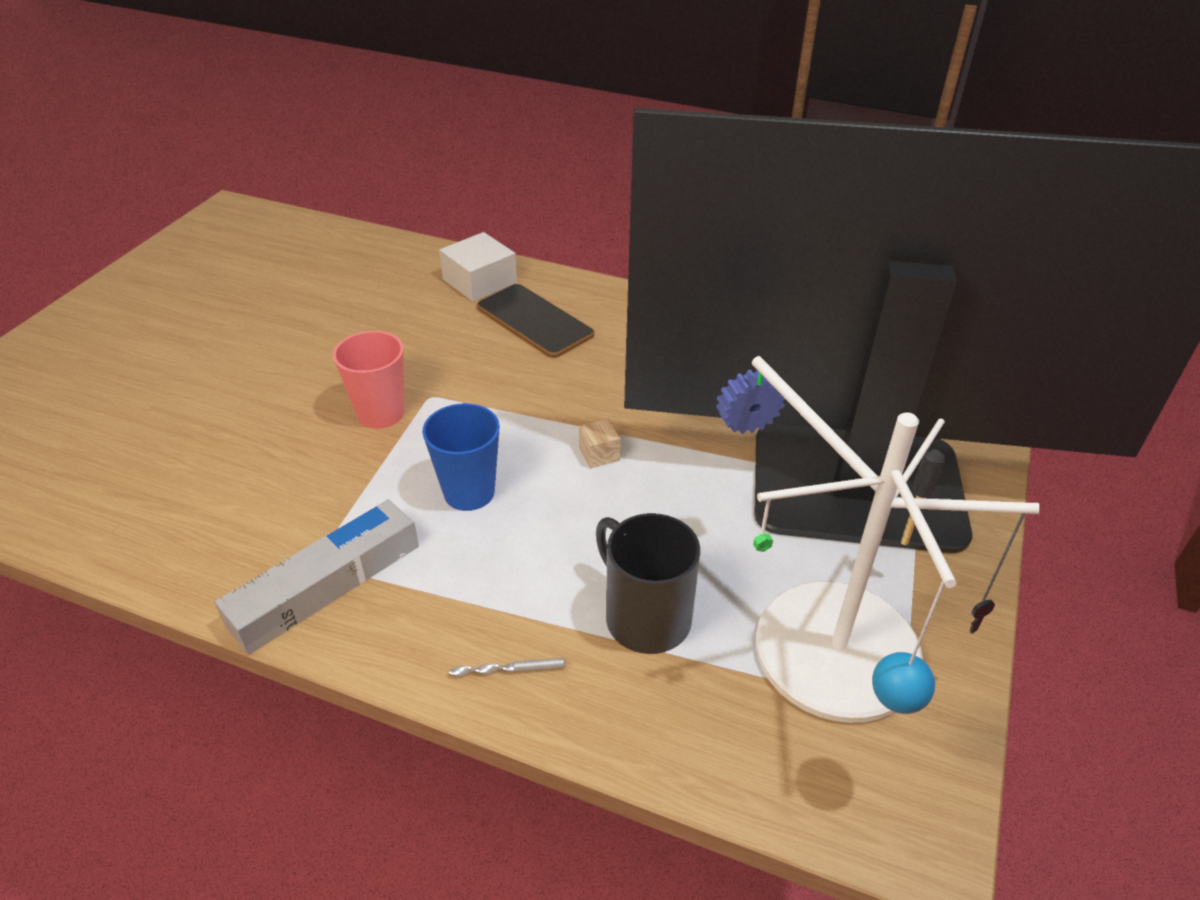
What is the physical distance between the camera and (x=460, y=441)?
0.974 meters

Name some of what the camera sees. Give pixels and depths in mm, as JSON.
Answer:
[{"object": "key", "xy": [980, 613], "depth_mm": 745}, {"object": "phone", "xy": [535, 320], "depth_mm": 1208}]

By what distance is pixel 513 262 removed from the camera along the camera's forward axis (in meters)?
1.264

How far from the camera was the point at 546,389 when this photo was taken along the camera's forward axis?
111.6 cm

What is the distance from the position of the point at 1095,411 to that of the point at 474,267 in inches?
29.82

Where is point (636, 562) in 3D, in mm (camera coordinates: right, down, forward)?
(34, 106, 867)

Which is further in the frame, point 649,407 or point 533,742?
point 649,407

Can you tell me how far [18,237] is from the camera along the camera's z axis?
3.001m

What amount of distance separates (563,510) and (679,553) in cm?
16.9

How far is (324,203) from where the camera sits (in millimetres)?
3183

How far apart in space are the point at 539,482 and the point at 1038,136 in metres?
0.568

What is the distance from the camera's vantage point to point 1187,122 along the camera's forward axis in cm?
315.4

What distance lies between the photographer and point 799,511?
0.955 metres

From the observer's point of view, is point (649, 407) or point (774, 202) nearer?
point (774, 202)

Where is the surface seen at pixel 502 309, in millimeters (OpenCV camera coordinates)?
(-130, -187, 1227)

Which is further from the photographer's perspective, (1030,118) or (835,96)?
(1030,118)

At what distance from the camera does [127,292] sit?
126.5 cm

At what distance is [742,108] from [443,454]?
3244 mm
